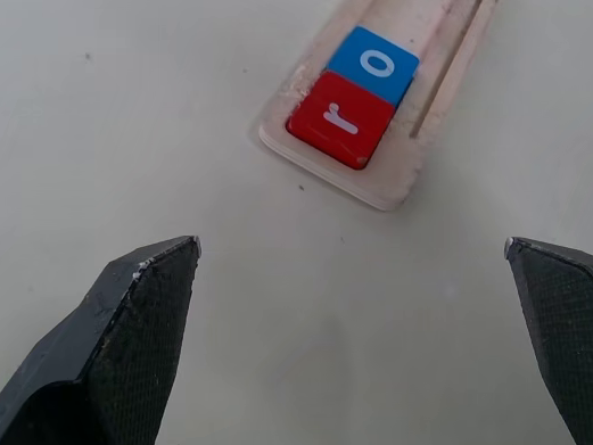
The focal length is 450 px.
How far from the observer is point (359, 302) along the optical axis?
0.143 meters

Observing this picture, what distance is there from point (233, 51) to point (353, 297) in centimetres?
10.9

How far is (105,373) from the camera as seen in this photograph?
6.1 cm

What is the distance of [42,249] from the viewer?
132mm

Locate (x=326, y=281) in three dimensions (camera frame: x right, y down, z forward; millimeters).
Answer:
(9, 19, 144)

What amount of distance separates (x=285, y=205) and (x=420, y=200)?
0.166ft

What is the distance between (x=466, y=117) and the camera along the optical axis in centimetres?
18.4

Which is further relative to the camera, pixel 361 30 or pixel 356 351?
pixel 361 30

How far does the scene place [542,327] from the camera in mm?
85

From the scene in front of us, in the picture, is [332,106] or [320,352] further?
[332,106]

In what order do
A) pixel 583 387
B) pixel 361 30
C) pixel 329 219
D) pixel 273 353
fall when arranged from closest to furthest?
pixel 583 387
pixel 273 353
pixel 329 219
pixel 361 30

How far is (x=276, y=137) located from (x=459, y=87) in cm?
8.6

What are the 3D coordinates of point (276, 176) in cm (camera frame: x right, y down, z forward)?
(-0.7, -1.6, 15.9)

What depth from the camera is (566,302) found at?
3.03 inches

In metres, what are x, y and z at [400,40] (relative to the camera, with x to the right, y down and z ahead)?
(0.047, -0.082, 0.200)

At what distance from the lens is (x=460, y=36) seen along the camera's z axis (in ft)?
0.675

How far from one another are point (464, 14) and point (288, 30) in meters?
0.091

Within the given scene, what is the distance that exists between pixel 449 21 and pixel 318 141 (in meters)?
0.105

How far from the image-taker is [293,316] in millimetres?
136

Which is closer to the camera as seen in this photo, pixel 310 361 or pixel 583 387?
pixel 583 387

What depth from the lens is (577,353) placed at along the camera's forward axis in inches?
2.88

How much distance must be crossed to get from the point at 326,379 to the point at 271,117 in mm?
96

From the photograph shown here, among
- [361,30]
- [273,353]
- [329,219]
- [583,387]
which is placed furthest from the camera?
[361,30]
